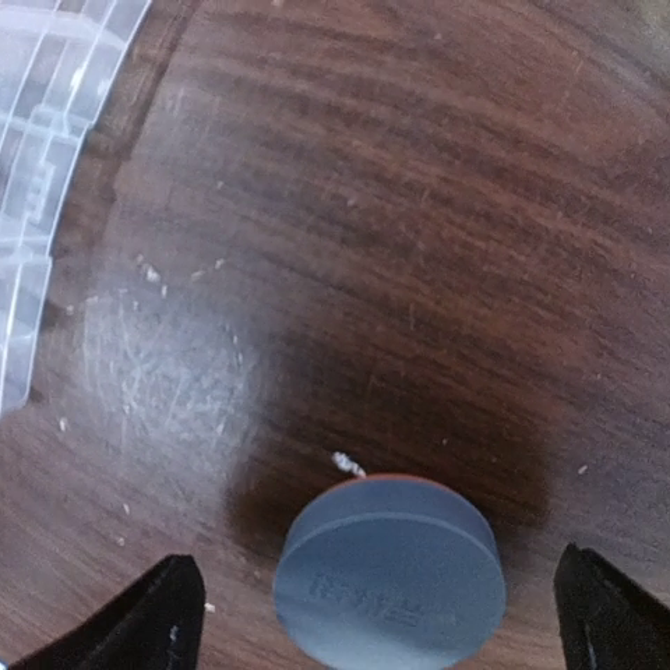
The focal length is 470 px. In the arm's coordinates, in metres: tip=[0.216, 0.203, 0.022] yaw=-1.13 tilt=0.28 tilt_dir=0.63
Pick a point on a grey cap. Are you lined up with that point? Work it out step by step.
Grey cap: at (388, 575)
Where the gripper would land: (380, 584)
Error right in the picture ≈ 0.002 m
Error up in the picture ≈ 0.006 m
Picture right, in the arm's axes = (cos(yaw), sin(yaw)) = (cos(-1.13), sin(-1.13)) = (0.427, -0.904)
Picture up, in the arm's axes = (-sin(yaw), cos(yaw)) = (0.904, 0.427)
Move = error right × picture right + error up × picture up = 0.002 × (0.427, -0.904) + 0.006 × (0.904, 0.427) = (0.006, 0.001) m
New position = tip + move = (0.216, 0.203) + (0.006, 0.001) = (0.222, 0.204) m
Distance to move = √(0.006² + 0.001²) = 0.006 m
Lined up (within 0.02 m)? 0.006 < 0.02, so yes
